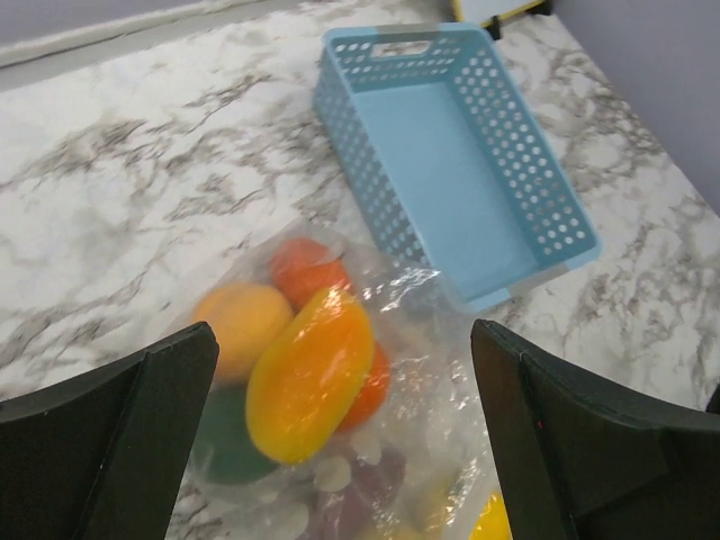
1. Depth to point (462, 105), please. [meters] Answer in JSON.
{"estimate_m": 0.551}
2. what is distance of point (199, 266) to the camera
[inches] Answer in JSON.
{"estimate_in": 15.0}
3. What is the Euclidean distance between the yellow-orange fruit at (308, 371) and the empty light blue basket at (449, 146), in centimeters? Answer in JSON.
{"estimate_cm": 36.4}
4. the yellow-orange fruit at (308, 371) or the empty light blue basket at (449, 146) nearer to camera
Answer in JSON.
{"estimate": "yellow-orange fruit"}
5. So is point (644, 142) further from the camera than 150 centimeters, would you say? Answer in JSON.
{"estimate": false}
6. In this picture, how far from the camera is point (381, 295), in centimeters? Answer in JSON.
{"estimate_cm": 35.1}
